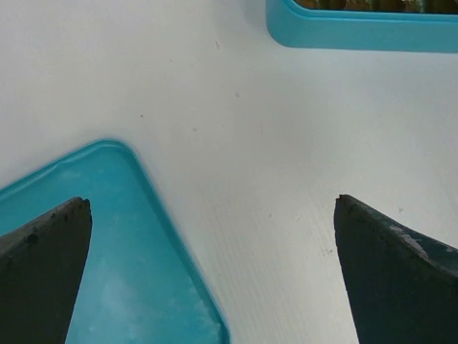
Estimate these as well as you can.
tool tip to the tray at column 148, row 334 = 19.5 cm
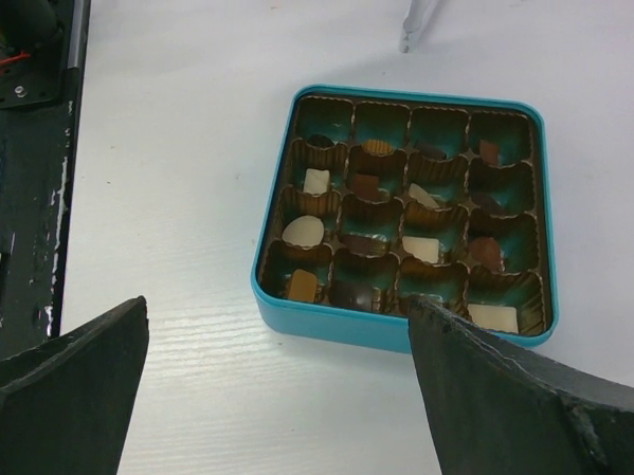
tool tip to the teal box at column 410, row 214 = 19.9 cm
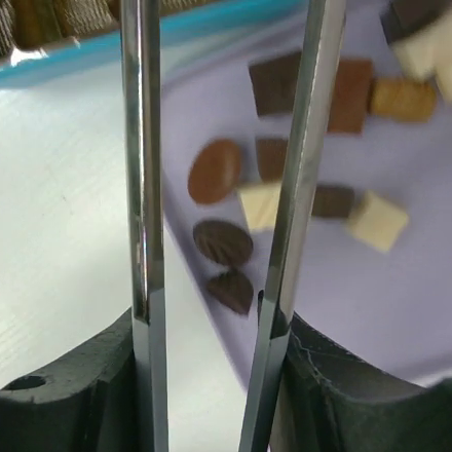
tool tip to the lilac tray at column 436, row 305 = 18.0 cm
